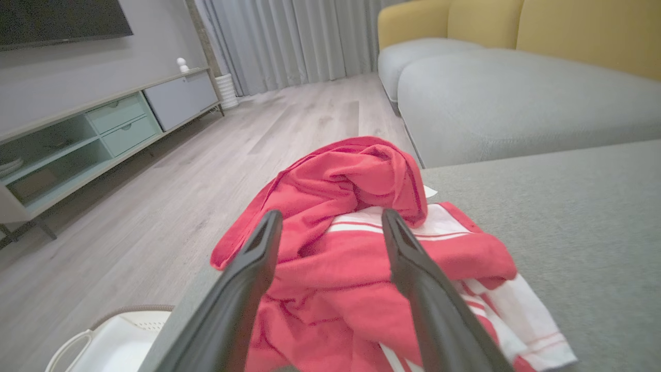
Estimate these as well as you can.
- Distance from camera to the pale wooden floor located at (x=155, y=206): does it exceed 0.69 metres?
A: No
B: Yes
- B
- What is the depth value of pixel (x=187, y=31)?
A: 2.7 metres
B: 5.6 metres
C: 11.7 metres
D: 24.5 metres
- A
- depth of pixel (x=130, y=242)
A: 2.0 metres
B: 3.9 metres
C: 1.0 metres
- C
- I want the depth gap: how far behind pixel (x=170, y=336) is pixel (x=99, y=213)?
A: 1.8 metres
B: 1.1 metres
C: 0.6 metres
- B
- does pixel (x=116, y=33) sit further than 1 metre away from the lens
A: No
B: Yes
- B
- Measure the straight-line distance from the pale wooden floor located at (x=155, y=206) to pixel (x=94, y=23).
A: 0.9 metres
B: 0.5 metres
C: 0.3 metres
D: 1.5 metres
- D
- Relative to the camera, is pixel (x=406, y=87) nearer than pixel (x=94, y=23)?
A: No
B: Yes
- B
- Please determine how far apart pixel (x=116, y=33) and pixel (x=187, y=31) are.
A: 1.1 metres
B: 0.5 metres
- A
